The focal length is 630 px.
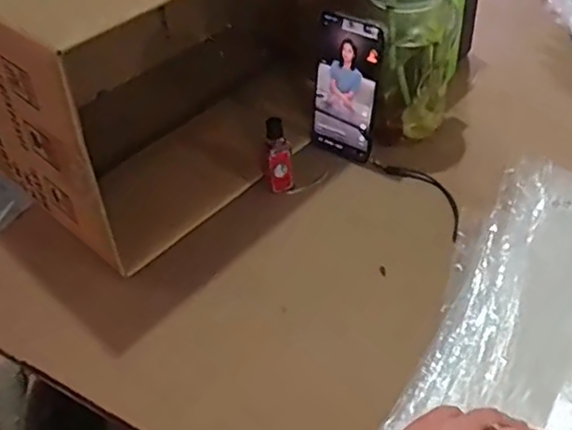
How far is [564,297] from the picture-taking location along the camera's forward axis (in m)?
0.52

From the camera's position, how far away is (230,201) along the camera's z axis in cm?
67.2

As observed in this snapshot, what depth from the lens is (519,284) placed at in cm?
52.7

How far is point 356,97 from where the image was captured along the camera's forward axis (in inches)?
25.60

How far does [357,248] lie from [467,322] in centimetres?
12.5

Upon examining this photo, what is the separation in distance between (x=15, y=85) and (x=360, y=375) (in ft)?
1.32

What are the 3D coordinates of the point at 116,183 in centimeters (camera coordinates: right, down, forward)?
(-17.5, -3.3, 65.6)

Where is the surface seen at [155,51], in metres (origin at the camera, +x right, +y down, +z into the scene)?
(-0.167, -0.210, 0.802)

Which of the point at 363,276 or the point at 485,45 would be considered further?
the point at 485,45

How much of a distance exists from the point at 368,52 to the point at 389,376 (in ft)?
1.03

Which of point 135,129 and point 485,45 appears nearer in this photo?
point 135,129

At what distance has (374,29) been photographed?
61.1cm

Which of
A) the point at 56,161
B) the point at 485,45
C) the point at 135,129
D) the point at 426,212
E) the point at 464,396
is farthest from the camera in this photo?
the point at 485,45

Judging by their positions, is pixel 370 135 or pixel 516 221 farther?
pixel 370 135

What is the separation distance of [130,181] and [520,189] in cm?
38.7

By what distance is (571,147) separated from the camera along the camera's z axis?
0.69 metres

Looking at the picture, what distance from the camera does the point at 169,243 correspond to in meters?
0.64

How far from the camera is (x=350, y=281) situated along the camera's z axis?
58.8 cm

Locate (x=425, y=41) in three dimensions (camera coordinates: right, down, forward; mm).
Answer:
(143, -178, 634)

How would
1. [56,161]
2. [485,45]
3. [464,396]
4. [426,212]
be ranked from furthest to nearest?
[485,45] > [426,212] > [56,161] > [464,396]

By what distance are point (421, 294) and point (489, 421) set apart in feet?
0.63

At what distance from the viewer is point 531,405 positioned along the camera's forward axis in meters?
0.47

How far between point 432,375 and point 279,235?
0.19 metres
